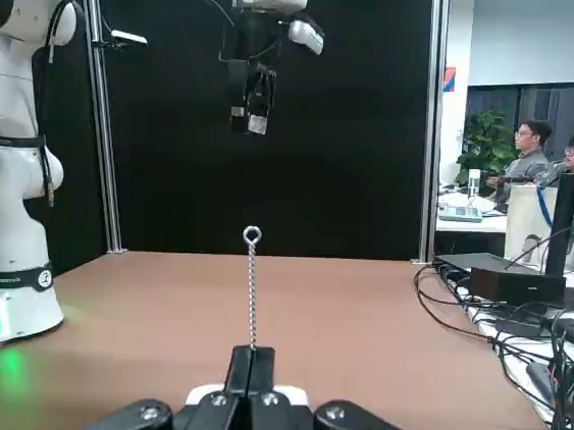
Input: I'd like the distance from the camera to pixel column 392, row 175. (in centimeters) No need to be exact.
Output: 134 cm
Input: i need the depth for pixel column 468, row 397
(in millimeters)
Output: 638 mm
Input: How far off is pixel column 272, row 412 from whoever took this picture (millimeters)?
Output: 102 mm
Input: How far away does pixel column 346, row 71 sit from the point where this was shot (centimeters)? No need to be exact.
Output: 130 cm
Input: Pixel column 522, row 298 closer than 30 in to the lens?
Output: no
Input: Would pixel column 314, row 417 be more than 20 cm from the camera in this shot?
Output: no
